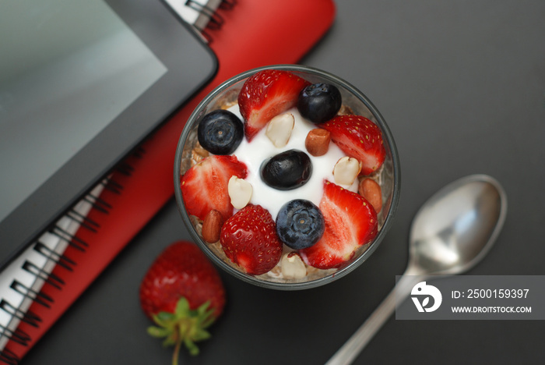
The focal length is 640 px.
open gripper how much for the spoon bowl at (457, 226)? Answer in cm. Roughly 3.5 cm.
Tell me the distance between the camera and the blueberry at (286, 170). Answer in cm. Roughly 21.5 cm.
closer one? the whole strawberry at (251, 240) / the glass bowl at (381, 175) The whole strawberry.
